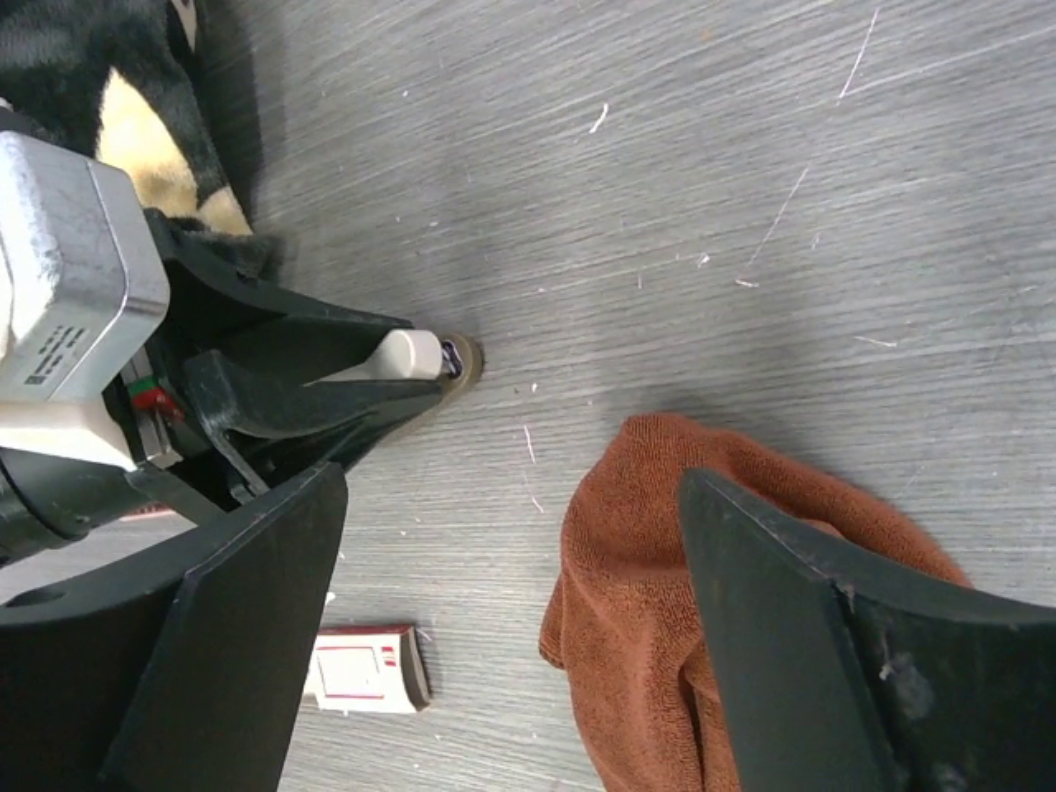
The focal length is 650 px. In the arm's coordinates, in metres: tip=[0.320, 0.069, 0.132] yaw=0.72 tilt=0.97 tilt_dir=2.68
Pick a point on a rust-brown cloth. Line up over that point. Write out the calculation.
Rust-brown cloth: pixel (621, 626)
Where the gripper would land: (633, 452)
Gap right in the picture ≈ 0.001 m
Gap up in the picture ≈ -0.054 m
Picture right, in the arm's axes = (cos(yaw), sin(yaw)) = (cos(0.72), sin(0.72)) = (0.752, 0.659)
Picture up, in the arm's axes = (-sin(yaw), cos(yaw)) = (-0.659, 0.752)
Move = gap right × picture right + gap up × picture up = 0.001 × (0.752, 0.659) + (-0.054) × (-0.659, 0.752) = (0.036, -0.040) m
New position = tip + move = (0.320, 0.069) + (0.036, -0.040) = (0.356, 0.029) m
Distance to move = √(0.036² + (-0.040)²) = 0.054 m
Already lined up (within 0.02 m)? 0.054 ≥ 0.02, so no
